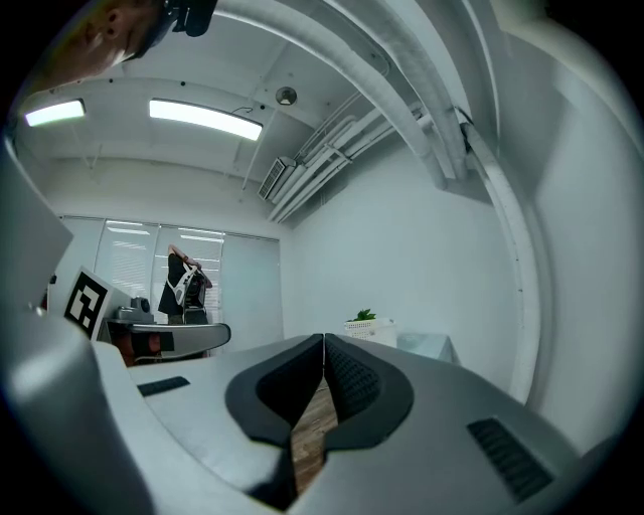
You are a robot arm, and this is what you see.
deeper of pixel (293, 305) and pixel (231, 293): pixel (293, 305)
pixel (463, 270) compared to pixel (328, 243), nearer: pixel (463, 270)
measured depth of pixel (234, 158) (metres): 2.10
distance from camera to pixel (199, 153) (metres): 1.81
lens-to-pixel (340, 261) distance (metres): 2.01
